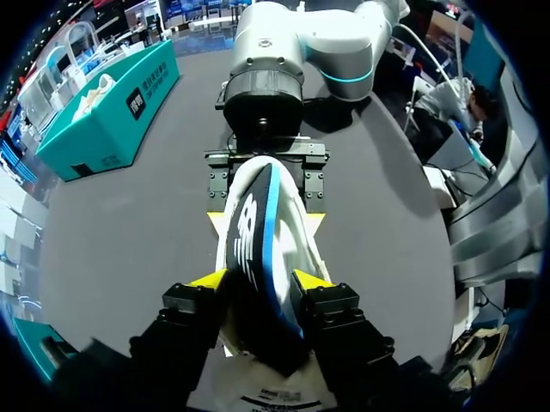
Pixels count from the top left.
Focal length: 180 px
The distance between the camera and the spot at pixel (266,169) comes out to 11.5 centimetres.
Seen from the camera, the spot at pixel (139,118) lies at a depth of 26.8 centimetres.
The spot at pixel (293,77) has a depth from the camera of 11.9 centimetres.
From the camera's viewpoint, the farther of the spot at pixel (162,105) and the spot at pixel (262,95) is the spot at pixel (162,105).
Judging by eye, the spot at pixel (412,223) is 23.9 centimetres from the camera.
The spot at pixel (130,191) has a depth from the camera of 24.4 centimetres.
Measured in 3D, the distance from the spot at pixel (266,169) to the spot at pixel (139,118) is 33.8 centimetres.
